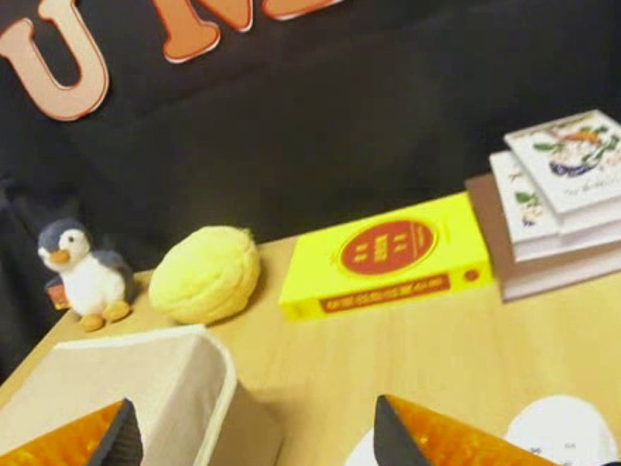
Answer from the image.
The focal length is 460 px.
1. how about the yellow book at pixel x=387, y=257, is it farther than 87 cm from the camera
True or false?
False.
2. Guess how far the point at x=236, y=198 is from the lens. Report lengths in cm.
Roughly 90.8 cm.
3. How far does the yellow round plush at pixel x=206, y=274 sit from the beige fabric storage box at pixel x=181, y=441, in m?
Roughly 0.345 m.
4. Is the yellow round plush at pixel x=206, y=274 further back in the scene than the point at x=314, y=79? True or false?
False.
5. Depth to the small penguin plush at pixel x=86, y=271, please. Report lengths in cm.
Roughly 73.2 cm.
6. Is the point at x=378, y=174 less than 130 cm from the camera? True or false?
True.
